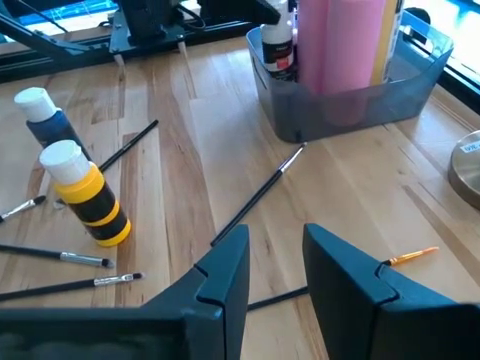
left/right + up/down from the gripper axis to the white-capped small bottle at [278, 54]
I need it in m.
Shift 0.018 m to the right and 0.060 m up.
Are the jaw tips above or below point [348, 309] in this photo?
The jaw tips appear above point [348, 309] in the photo.
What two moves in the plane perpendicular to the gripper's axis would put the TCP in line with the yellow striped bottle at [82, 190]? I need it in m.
The alignment correction needed for the yellow striped bottle at [82, 190] in the gripper's frame is 0.135 m to the left and 0.035 m down.
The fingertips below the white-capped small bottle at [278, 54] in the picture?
Yes.
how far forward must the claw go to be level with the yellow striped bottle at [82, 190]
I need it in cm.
12.5 cm along the approach axis.
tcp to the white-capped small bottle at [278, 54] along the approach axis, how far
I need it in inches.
Close to 10.5 in.
